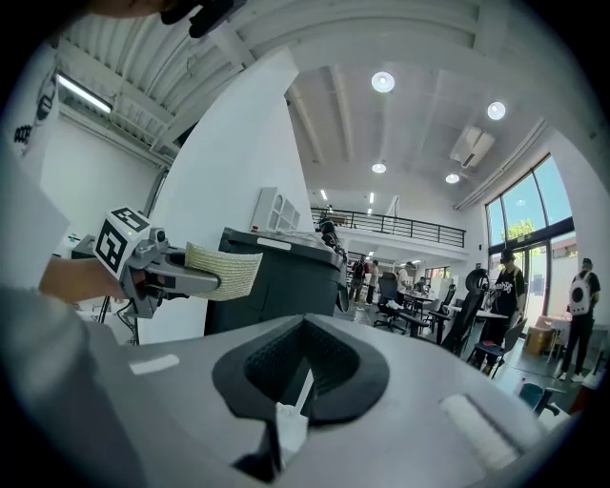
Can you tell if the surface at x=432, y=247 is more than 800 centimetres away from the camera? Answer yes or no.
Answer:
no
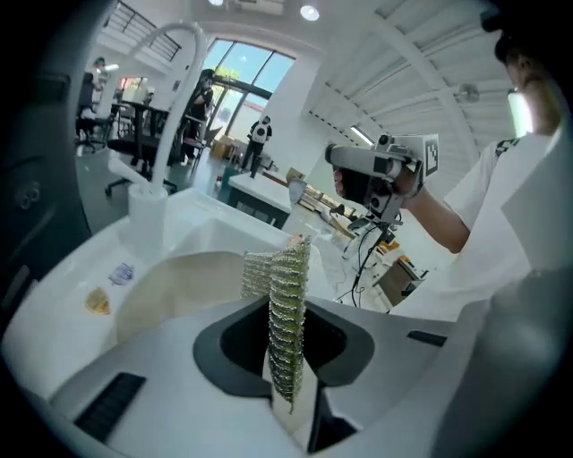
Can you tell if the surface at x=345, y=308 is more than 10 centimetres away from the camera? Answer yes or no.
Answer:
no
